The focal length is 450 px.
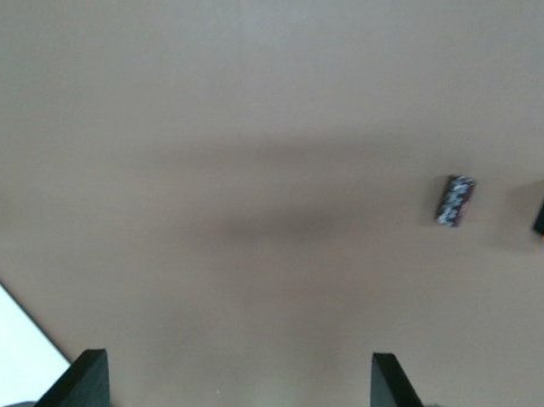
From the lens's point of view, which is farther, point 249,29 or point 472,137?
point 472,137

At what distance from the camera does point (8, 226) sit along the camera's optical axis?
1.953 ft

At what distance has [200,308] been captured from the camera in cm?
62.9

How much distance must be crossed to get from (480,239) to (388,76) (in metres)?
0.251

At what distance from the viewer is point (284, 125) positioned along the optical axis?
0.549 meters

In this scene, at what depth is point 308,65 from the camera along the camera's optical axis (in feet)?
1.727

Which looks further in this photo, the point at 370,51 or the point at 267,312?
the point at 267,312

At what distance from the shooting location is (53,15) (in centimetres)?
51.3

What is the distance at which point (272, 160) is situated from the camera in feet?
1.844

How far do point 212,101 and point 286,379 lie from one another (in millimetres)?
416

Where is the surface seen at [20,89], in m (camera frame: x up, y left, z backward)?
(0.139, 0.306, -0.540)

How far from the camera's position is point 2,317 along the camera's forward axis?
59.5 centimetres

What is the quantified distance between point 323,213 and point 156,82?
0.862 feet

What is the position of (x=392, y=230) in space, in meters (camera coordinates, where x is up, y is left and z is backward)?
(-0.036, -0.159, -0.589)

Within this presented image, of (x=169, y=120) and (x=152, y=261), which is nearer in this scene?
(x=169, y=120)

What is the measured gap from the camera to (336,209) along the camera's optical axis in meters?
0.581

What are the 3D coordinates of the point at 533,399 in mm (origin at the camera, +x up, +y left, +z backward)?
(-297, -394, -671)

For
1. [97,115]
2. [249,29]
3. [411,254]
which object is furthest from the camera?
[411,254]

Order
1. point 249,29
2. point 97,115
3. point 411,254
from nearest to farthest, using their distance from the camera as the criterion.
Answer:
1. point 249,29
2. point 97,115
3. point 411,254

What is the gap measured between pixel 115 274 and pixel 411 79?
461 millimetres

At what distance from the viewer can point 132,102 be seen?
0.542 meters

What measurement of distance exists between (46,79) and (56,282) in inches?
10.82

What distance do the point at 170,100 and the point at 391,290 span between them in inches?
15.19
